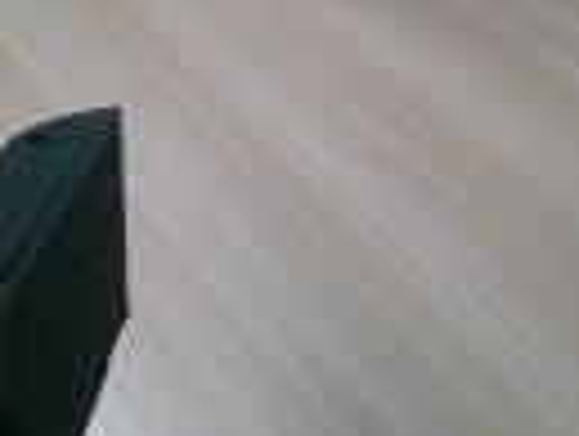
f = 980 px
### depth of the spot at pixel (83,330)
Estimated at 0.089 m.

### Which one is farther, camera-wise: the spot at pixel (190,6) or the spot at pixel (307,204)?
The farther one is the spot at pixel (190,6).

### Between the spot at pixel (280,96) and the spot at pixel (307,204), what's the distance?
It comes to 0.027 m.

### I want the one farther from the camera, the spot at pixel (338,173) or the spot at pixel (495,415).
The spot at pixel (338,173) is deeper.

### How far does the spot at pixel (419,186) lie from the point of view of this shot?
About 0.189 m.

